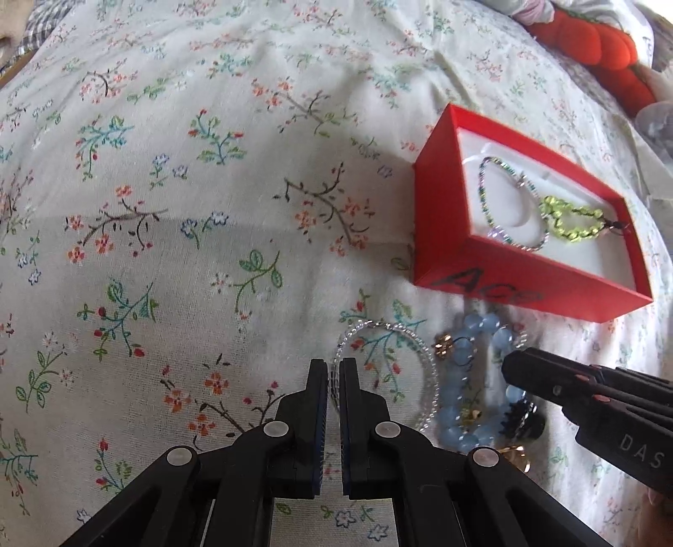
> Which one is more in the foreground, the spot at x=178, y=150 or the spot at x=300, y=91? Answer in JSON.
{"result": "spot at x=178, y=150"}
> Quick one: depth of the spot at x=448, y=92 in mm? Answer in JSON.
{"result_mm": 235}
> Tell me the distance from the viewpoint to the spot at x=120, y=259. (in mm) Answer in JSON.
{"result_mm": 126}
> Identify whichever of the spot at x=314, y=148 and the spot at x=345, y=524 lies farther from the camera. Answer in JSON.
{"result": "spot at x=314, y=148"}
